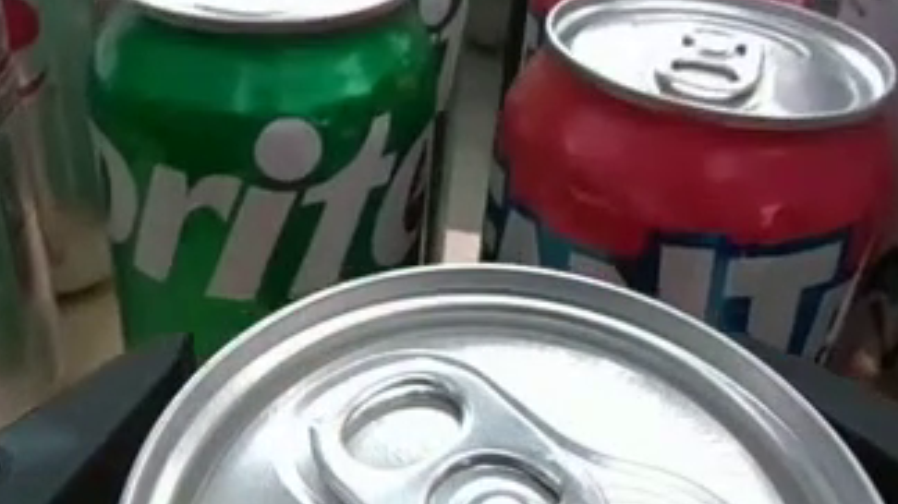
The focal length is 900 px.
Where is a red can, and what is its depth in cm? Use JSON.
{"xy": [691, 164], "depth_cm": 12.7}
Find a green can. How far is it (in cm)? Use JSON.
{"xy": [261, 65], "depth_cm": 14.3}
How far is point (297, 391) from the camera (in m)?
0.075
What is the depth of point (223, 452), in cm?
7.0
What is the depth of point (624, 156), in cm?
13.1
